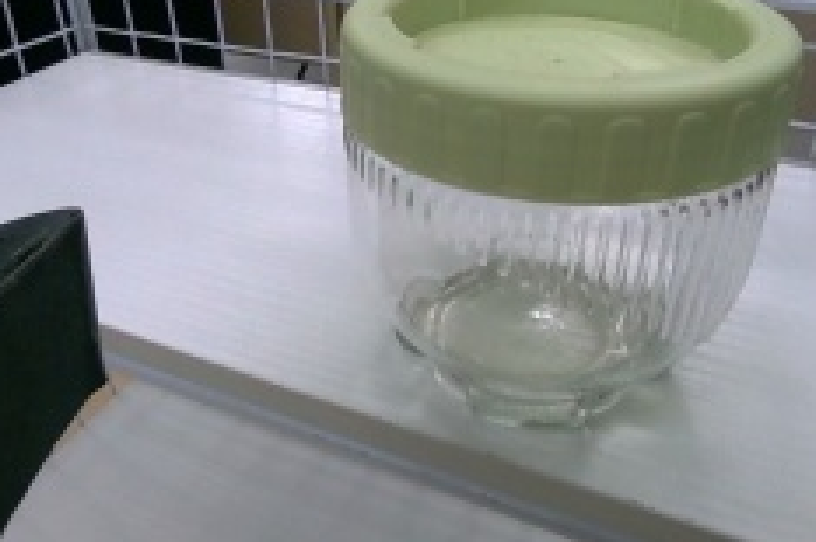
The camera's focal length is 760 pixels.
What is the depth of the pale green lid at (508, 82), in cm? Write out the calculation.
Real size: about 6.9 cm
Opposite edges: (344, 82), (796, 82)
Size in the image = 796 - 344 = 452 px
Distance from the camera = focal length * real size / size in the image = 760 * 6.9 / 452 = 11.6 cm
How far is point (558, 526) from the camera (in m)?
0.143
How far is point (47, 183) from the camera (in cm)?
24.3
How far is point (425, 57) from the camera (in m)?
0.117
